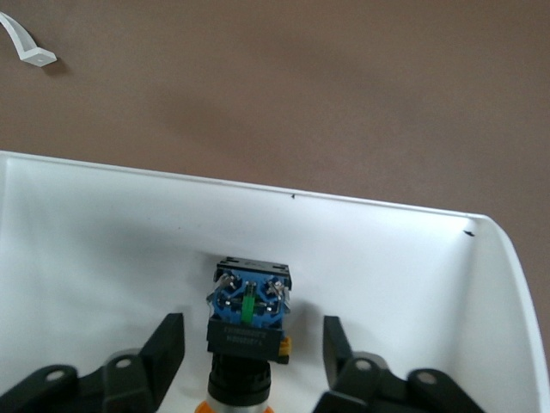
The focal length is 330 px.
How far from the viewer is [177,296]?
0.191m

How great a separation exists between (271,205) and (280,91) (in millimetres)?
241

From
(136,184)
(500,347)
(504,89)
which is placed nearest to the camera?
(500,347)

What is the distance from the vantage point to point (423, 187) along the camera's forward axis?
0.379m

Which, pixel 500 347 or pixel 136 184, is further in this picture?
pixel 136 184

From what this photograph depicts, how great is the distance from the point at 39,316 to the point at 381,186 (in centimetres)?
33.2

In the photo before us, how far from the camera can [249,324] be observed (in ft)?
0.464

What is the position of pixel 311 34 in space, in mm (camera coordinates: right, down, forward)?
(39, -197, 376)

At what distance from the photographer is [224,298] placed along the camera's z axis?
0.150m

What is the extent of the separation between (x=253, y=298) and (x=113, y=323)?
0.102 m

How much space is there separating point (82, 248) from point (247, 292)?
0.109 m

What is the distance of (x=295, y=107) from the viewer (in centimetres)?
38.0

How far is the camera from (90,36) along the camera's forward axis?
385 millimetres

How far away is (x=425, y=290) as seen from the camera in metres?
0.182

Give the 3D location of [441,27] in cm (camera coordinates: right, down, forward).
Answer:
(18.5, -20.3, 37.1)

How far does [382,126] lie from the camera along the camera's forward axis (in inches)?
14.87

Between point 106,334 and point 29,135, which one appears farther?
point 29,135

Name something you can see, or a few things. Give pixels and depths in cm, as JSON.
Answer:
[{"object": "yellow button", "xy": [247, 323], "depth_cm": 14.2}]
